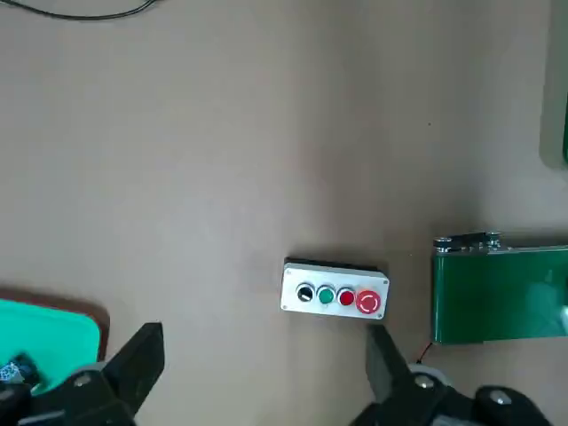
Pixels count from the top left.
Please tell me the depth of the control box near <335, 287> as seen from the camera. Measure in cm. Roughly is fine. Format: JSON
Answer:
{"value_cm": 55}
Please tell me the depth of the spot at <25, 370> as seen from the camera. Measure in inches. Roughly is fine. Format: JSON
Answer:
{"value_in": 24}
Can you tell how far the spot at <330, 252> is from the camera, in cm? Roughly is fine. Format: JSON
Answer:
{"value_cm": 61}
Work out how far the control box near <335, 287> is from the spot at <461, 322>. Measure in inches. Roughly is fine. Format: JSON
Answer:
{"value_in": 9}
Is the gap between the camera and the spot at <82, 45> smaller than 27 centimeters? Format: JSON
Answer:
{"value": false}
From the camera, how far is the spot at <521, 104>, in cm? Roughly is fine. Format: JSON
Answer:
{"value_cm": 58}
